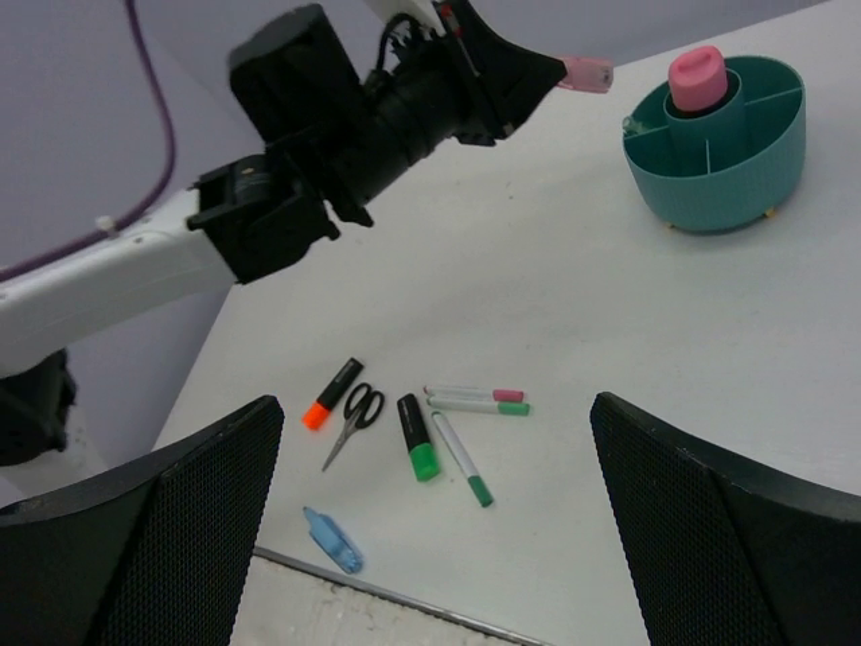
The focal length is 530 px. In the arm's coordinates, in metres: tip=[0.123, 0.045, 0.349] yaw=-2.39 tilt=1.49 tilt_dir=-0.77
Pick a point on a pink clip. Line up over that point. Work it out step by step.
Pink clip: at (589, 74)
Where the gripper would land: (685, 578)
Error right in the image ≈ 0.052 m (measured parallel to the ground, though from here the point appears left of the landing spot)
Error up in the image ≈ 0.335 m
Image right, in the arm's axes = (cos(yaw), sin(yaw)) = (cos(-2.39), sin(-2.39)) = (-0.731, -0.683)
Image up, in the arm's axes = (-sin(yaw), cos(yaw)) = (0.683, -0.731)
Move = error right · image right + error up · image up = 0.052 · (-0.731, -0.683) + 0.335 · (0.683, -0.731) = (0.191, -0.280) m
Target = tip + move = (0.123, 0.045) + (0.191, -0.280) = (0.314, -0.235) m
Length of the move = √(0.191² + (-0.280)²) = 0.339 m
Already lined up (within 0.02 m)? 0.339 ≥ 0.02, so no
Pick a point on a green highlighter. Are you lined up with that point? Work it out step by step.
Green highlighter: at (423, 456)
Where the gripper would land: (685, 578)
Error right in the image ≈ -0.224 m
Error up in the image ≈ 0.135 m
Image right, in the arm's axes = (cos(yaw), sin(yaw)) = (cos(-2.39), sin(-2.39)) = (-0.731, -0.683)
Image up, in the arm's axes = (-sin(yaw), cos(yaw)) = (0.683, -0.731)
Move = error right · image right + error up · image up = -0.224 · (-0.731, -0.683) + 0.135 · (0.683, -0.731) = (0.256, 0.054) m
Target = tip + move = (0.123, 0.045) + (0.256, 0.054) = (0.379, 0.099) m
Length of the move = √(0.256² + 0.054²) = 0.262 m
Lined up (within 0.02 m)? 0.262 ≥ 0.02, so no
